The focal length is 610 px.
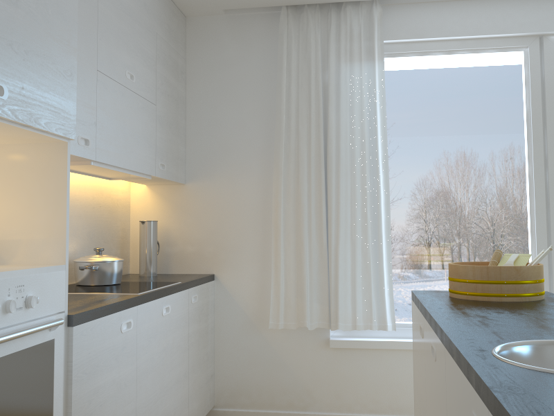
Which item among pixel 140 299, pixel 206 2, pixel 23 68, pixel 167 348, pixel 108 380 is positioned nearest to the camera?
pixel 23 68

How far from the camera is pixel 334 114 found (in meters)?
3.92

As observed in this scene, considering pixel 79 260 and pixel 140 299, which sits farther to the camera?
pixel 79 260

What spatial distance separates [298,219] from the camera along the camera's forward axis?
12.9 feet

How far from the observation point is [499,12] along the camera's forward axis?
3877 millimetres

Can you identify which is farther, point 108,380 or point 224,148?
point 224,148

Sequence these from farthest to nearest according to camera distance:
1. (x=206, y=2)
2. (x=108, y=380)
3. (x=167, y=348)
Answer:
(x=206, y=2) > (x=167, y=348) > (x=108, y=380)

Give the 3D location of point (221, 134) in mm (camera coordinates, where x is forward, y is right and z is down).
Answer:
(4102, -370, -496)

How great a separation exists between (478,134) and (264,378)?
209 centimetres

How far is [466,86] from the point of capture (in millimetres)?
3981

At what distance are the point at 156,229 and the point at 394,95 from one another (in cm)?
179

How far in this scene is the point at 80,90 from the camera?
2.59 meters

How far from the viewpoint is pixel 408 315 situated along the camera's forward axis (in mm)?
3982

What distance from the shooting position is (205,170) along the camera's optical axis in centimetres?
411

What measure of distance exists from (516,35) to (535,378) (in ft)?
10.7

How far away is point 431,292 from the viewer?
2767 millimetres

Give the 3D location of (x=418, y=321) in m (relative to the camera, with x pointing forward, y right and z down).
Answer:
(2.53, 0.58, 0.46)

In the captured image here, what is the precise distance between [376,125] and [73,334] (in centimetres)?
242

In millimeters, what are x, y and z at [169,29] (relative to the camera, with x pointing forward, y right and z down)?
(3804, -676, -1120)

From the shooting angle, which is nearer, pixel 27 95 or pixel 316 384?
pixel 27 95

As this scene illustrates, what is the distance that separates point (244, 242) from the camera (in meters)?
4.05

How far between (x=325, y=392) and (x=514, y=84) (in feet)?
7.57

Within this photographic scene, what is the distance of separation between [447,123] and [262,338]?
184 cm
